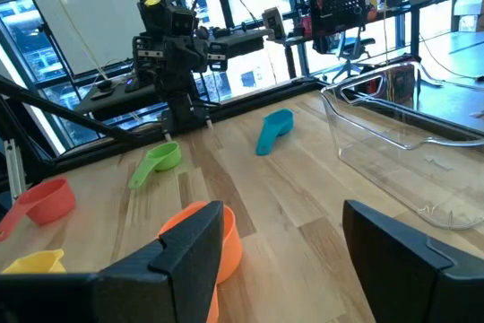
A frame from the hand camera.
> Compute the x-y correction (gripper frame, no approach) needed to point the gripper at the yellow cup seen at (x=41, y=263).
Aligning the claw with the yellow cup seen at (x=41, y=263) in the gripper's own frame takes 10.7 in left and 7.0 in down.
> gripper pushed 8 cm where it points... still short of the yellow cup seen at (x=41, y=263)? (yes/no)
Yes
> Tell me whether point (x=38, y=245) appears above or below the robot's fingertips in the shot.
In the shot, point (x=38, y=245) is below the robot's fingertips.
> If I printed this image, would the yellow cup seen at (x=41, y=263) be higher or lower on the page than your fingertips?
In the image, the yellow cup seen at (x=41, y=263) appears lower than the fingertips.
